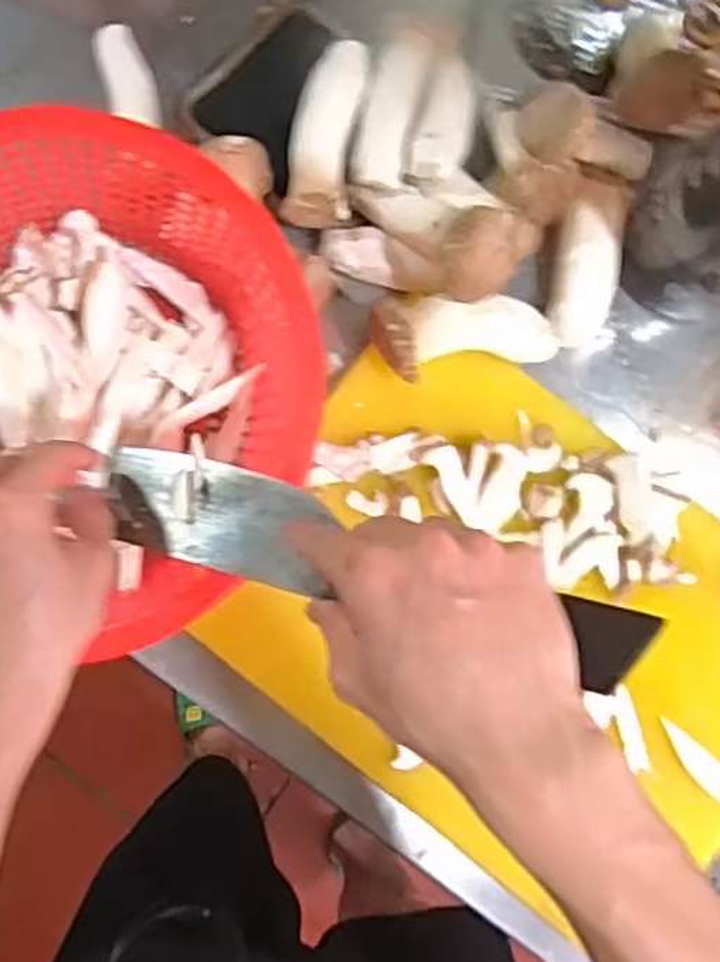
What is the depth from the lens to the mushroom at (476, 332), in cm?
62.3
